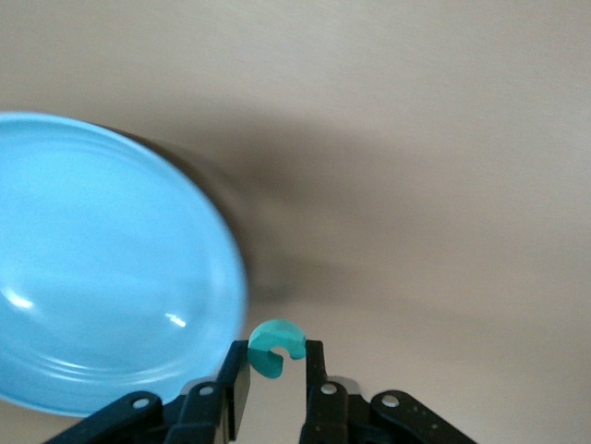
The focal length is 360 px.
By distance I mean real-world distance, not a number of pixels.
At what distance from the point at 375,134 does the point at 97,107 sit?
156mm

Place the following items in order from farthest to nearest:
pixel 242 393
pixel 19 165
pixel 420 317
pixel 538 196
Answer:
1. pixel 420 317
2. pixel 538 196
3. pixel 19 165
4. pixel 242 393

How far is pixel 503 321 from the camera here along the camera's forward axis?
0.864ft

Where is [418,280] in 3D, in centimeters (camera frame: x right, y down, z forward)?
(8.3, 3.8, 24.6)

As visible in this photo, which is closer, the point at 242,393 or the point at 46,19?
the point at 242,393

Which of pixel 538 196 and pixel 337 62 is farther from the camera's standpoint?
pixel 538 196

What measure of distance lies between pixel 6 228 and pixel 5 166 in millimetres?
40

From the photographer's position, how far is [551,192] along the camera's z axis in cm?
22.6

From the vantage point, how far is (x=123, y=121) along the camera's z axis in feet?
0.653

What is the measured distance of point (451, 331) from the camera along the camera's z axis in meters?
0.264

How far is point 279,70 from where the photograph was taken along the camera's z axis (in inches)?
7.59

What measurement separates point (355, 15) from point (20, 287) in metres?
0.260

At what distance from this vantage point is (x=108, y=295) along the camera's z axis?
0.234 meters

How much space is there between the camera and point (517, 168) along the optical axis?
0.219 m

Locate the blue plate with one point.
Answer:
(92, 277)

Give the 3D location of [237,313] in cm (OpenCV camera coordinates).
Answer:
(-3.8, 5.4, 22.2)

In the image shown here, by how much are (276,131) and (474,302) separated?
7.21 inches

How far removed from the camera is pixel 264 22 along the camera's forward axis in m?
0.184
